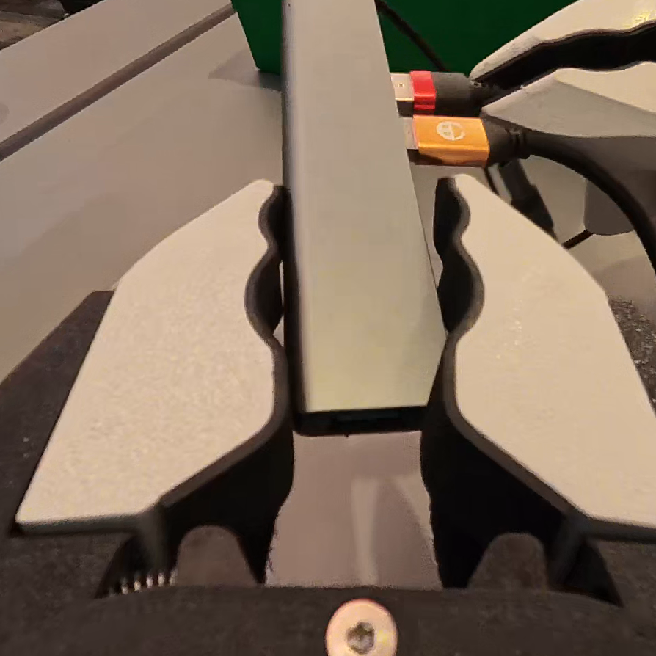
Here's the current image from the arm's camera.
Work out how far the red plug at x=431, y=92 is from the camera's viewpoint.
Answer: 14.2 cm or so.
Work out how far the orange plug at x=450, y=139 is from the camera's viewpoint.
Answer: 13.8 cm or so.
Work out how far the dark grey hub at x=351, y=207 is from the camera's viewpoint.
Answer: 11.7 cm or so.
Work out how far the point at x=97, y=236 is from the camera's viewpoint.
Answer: 34.2 cm or so.
